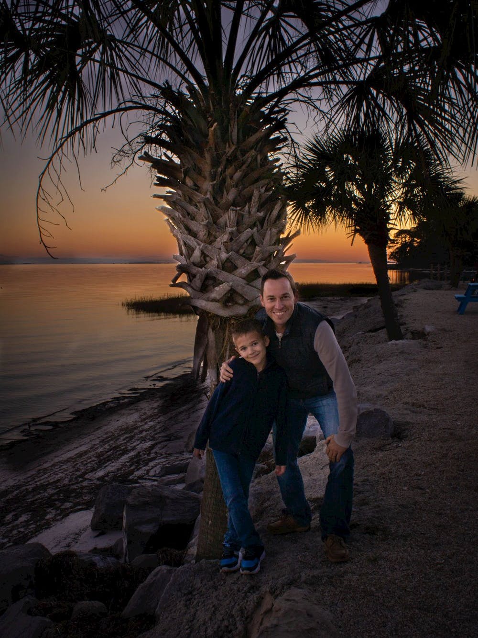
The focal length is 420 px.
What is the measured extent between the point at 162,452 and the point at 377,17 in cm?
771

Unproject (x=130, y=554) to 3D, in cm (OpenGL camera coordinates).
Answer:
(-111, -240, -431)

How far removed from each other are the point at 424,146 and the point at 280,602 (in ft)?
15.7

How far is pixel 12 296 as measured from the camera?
50.8 metres

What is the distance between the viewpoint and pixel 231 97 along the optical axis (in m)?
3.56

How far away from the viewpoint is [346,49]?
4.39m

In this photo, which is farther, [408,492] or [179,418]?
[179,418]

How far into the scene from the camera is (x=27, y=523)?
605 cm

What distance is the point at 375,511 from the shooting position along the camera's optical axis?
316 cm

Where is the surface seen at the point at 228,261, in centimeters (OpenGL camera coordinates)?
(-8, 45, -330)

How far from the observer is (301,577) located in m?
2.46

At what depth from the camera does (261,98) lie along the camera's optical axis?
373cm

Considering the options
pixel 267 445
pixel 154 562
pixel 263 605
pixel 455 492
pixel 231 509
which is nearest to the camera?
pixel 263 605

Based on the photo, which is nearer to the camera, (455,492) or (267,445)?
(455,492)

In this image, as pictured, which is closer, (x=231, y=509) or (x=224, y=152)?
(x=231, y=509)

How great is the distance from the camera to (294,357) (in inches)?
113

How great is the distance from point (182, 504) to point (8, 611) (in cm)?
196

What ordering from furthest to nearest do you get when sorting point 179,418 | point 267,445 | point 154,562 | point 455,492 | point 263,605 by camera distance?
point 179,418 → point 267,445 → point 154,562 → point 455,492 → point 263,605

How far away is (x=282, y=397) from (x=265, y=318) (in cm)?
56

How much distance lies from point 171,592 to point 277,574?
0.71 meters

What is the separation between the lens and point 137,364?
59.8 feet

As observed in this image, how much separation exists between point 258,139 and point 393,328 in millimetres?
8443

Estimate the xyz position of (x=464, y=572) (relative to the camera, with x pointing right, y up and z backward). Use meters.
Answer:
(1.27, -1.43, -2.39)
